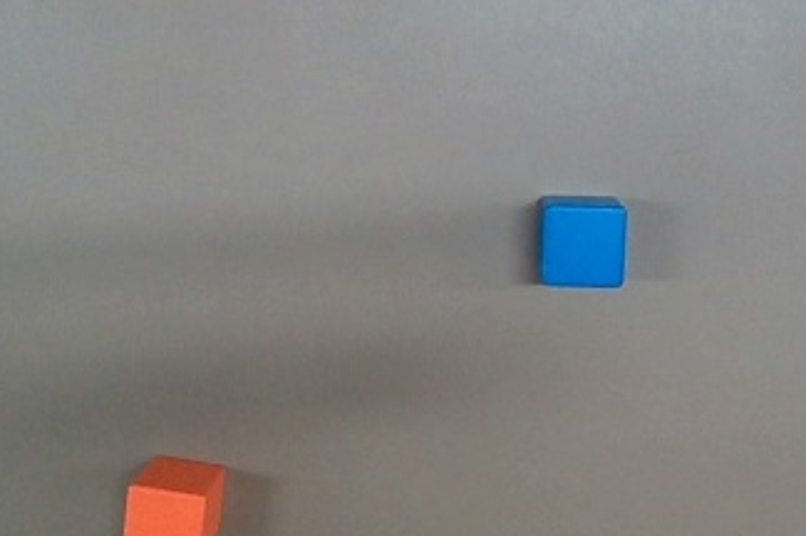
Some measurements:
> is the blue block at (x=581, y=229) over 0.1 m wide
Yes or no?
No.
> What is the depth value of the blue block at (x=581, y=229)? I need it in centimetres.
57.3 cm.
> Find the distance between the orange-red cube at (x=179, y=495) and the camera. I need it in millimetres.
605 mm.
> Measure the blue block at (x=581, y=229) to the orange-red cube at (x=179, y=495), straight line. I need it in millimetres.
304 mm.
